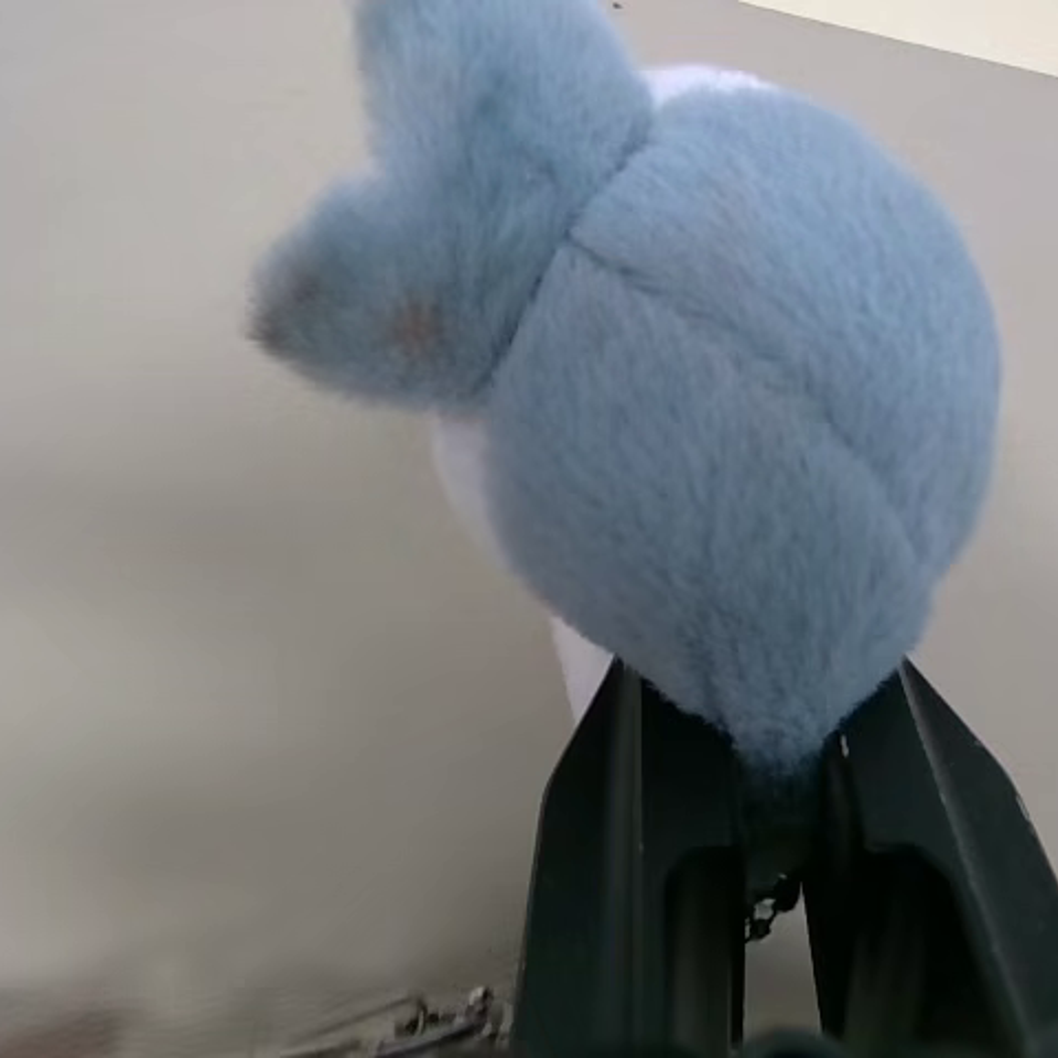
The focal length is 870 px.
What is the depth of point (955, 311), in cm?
6.7
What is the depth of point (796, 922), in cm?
8.4
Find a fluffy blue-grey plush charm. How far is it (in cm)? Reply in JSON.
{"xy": [691, 329], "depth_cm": 6.1}
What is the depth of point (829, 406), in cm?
6.2
